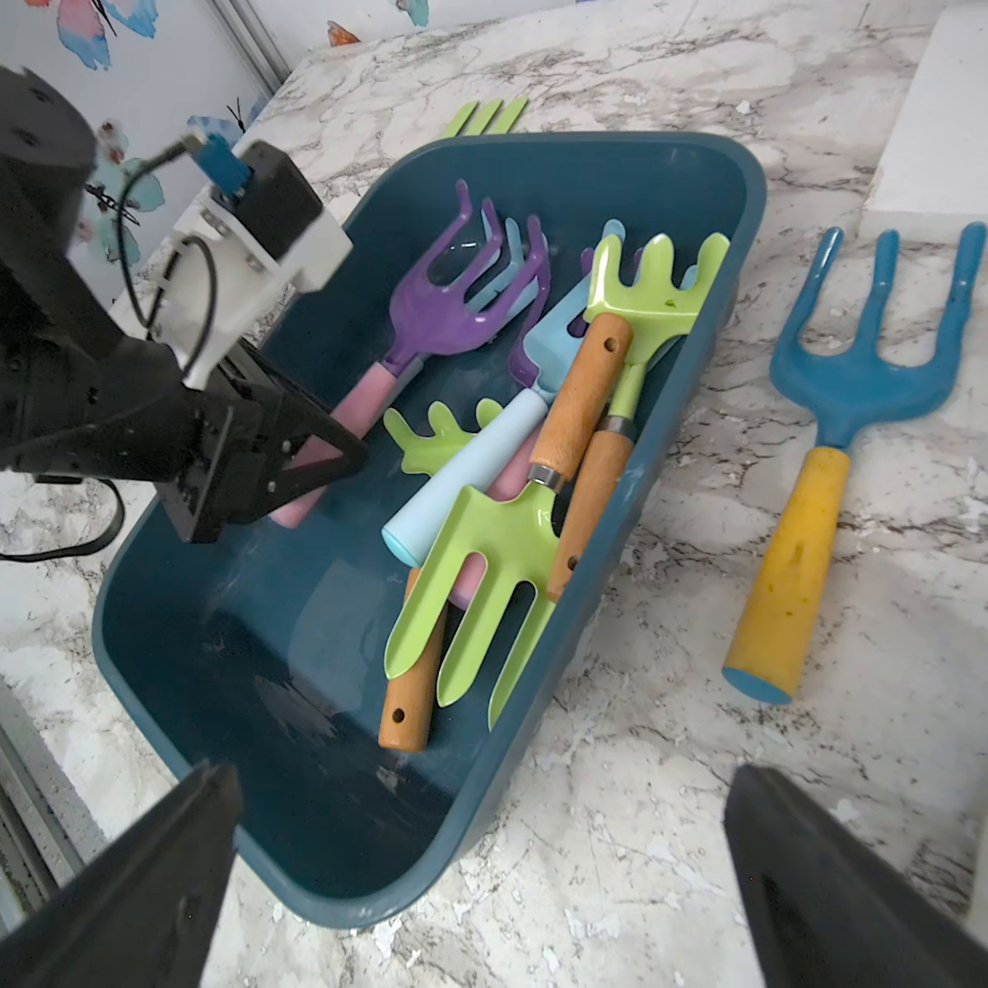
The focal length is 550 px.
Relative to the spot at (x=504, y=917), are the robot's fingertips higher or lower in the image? The robot's fingertips are higher in the image.
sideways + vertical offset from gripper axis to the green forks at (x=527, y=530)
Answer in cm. It's 3 cm right and 4 cm down in the gripper's frame.
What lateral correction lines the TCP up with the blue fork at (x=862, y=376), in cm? That's 17 cm right.
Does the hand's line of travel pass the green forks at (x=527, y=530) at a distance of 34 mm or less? no
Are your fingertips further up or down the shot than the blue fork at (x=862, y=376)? In the shot, the fingertips appear further down.
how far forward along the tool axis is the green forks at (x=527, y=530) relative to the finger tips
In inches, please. Approx. 6 in.
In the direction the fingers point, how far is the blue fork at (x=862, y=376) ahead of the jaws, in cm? Still 18 cm.
